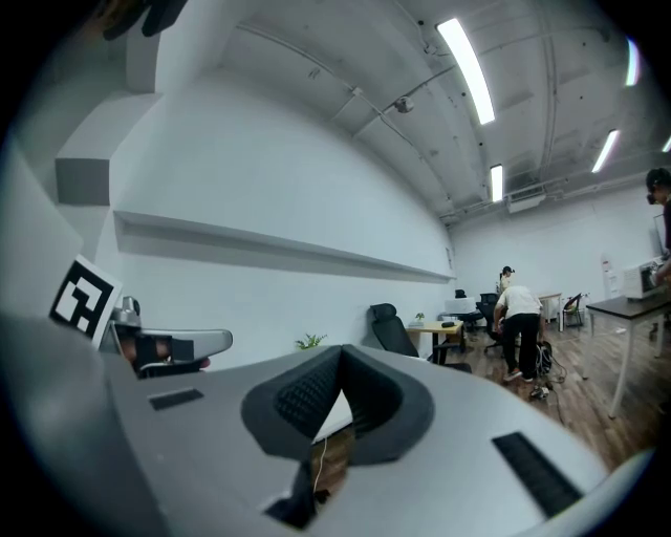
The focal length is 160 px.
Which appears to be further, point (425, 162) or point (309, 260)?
point (425, 162)

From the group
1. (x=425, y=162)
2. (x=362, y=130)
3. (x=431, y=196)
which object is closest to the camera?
(x=362, y=130)

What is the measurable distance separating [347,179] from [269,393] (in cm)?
164.3

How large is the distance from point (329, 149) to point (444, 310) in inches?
147.58

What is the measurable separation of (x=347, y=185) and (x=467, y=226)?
4.535m

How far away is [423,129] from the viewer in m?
1.716

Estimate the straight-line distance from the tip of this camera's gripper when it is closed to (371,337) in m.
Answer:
1.499

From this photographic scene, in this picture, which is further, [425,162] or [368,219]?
[425,162]

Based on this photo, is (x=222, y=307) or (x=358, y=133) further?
(x=358, y=133)

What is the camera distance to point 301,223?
978 millimetres

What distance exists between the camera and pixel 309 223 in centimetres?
102.6

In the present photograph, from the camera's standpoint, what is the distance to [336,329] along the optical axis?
1184mm

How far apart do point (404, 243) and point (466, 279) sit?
3495mm

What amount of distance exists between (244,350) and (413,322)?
1.971m

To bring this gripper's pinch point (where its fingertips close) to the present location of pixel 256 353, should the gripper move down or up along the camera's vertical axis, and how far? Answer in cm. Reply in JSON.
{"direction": "down", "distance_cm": 44.6}

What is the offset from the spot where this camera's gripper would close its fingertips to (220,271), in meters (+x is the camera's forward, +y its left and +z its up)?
(0.639, 0.649, 0.030)

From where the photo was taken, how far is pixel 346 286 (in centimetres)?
134.7

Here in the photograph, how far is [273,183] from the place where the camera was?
892mm

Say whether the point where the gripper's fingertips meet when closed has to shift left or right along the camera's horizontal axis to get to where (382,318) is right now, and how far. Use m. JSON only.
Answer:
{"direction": "right", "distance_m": 0.385}

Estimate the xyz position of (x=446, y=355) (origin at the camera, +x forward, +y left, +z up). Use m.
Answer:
(1.223, -1.004, -0.838)

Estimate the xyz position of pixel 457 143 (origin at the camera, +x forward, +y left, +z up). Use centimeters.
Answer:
(183.5, -192.9, 204.0)

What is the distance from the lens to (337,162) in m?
1.377

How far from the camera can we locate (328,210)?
116.5 cm

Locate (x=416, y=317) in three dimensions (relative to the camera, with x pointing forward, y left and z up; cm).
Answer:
(205.5, -108.0, -71.3)

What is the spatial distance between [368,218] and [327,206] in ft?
1.649

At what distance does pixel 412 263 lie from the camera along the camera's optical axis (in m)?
1.977

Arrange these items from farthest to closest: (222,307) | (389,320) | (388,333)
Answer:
(389,320), (388,333), (222,307)
